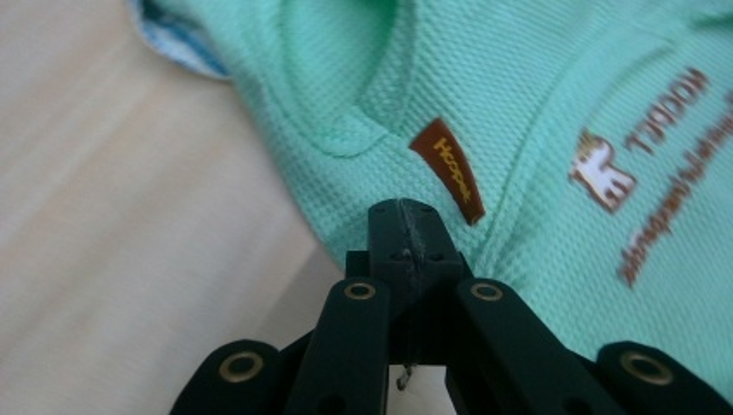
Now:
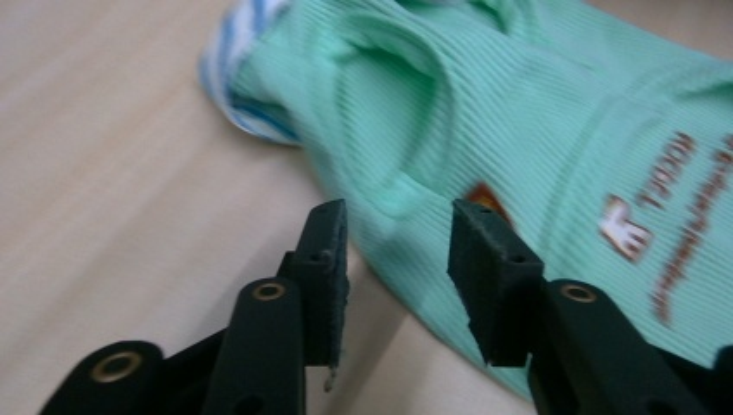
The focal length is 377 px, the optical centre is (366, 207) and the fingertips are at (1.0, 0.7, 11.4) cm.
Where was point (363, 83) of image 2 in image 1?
[314, 2]
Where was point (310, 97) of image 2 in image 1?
[240, 18]
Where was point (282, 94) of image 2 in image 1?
[205, 12]
